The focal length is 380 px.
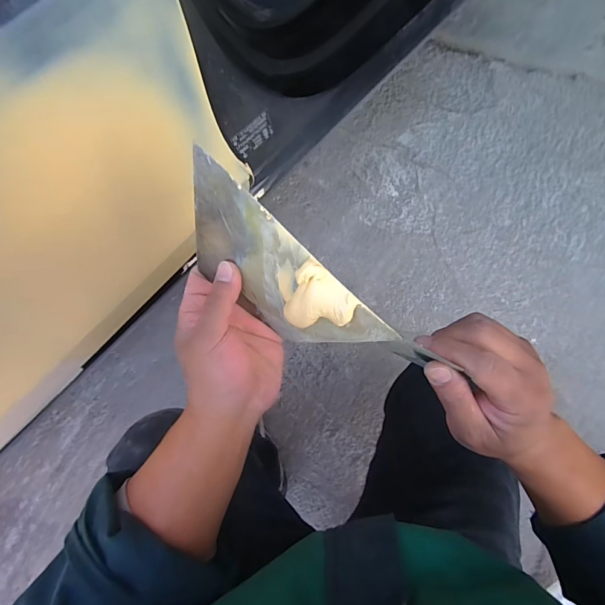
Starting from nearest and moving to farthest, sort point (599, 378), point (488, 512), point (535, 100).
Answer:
point (488, 512) → point (599, 378) → point (535, 100)

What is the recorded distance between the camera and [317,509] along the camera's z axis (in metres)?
0.780

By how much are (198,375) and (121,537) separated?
0.125m

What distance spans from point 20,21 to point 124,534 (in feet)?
1.104

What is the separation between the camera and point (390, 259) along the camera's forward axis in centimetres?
90.6

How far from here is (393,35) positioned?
673mm

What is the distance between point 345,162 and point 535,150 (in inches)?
19.14

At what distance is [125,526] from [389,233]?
81.0 centimetres

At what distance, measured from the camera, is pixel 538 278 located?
2.861 feet

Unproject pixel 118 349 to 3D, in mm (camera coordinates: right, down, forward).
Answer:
(-440, 113, 898)

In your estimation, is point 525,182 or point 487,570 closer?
point 487,570

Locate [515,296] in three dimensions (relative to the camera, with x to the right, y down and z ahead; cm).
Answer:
(48.9, -1.3, 86.0)

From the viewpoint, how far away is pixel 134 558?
0.268 meters

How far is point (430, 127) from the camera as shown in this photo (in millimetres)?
998

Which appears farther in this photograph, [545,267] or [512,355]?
[545,267]

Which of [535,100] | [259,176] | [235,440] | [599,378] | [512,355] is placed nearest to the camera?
[512,355]

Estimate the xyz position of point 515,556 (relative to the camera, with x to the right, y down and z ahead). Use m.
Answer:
(0.282, 0.335, 0.495)

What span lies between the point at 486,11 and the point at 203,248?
1.306 m

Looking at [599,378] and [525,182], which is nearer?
[599,378]

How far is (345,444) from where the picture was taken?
2.667 ft

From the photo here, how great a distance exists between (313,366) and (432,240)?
418 mm

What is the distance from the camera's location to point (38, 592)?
27.0 centimetres

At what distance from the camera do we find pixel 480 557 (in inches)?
11.73
